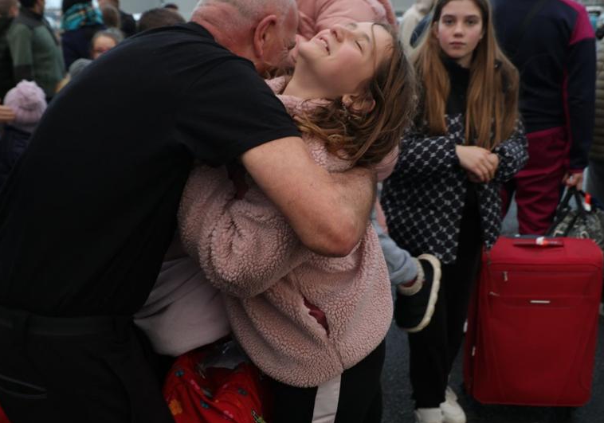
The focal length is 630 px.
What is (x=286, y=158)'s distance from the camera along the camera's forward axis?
3.91 ft

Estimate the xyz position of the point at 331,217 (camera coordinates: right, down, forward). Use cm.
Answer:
(6, 1, 124)

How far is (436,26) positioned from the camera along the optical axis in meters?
2.73

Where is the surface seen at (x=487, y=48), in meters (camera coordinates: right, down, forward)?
(0.76, -0.67, 2.66)

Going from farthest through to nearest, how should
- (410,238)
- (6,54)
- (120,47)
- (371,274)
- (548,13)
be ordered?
(6,54) → (548,13) → (410,238) → (371,274) → (120,47)

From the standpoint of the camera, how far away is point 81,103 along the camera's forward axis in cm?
125

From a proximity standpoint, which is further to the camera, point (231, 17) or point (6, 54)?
point (6, 54)

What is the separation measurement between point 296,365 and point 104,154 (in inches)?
26.2

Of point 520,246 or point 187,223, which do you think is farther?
point 520,246

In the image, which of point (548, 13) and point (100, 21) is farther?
point (100, 21)

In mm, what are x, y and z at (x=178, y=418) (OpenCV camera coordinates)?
(-294, 495, 1488)

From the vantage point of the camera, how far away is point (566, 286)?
2.76 m

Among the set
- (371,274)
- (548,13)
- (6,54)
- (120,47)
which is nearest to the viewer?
(120,47)

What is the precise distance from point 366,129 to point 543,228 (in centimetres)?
242

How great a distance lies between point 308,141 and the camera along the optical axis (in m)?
1.38

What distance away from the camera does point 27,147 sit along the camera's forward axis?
1328mm

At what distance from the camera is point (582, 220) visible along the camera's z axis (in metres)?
3.82

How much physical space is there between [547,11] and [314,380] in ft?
8.51

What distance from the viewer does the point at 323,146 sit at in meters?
1.38

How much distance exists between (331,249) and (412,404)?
217 cm

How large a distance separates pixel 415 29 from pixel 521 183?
1.55 meters

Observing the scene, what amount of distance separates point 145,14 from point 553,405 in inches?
120

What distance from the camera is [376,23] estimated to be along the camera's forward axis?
5.10 feet
